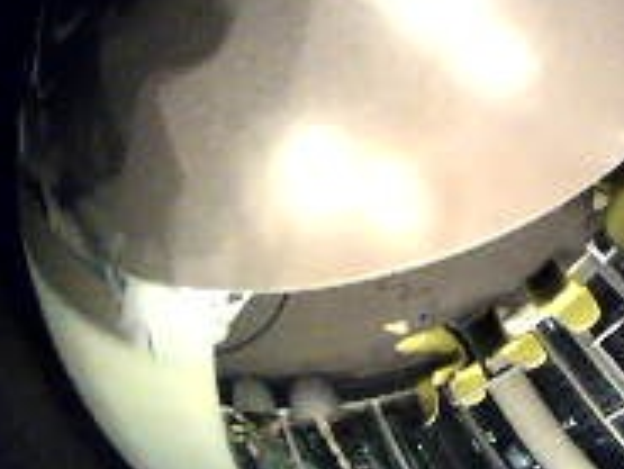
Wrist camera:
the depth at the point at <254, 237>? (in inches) 4.6 inches
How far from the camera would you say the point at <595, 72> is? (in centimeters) 4.8 centimeters
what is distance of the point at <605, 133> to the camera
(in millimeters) 72 millimeters
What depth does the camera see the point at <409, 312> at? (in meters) 1.958 meters
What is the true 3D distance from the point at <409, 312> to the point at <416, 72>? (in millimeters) 2120 millimeters
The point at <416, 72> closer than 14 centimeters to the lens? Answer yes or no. Yes
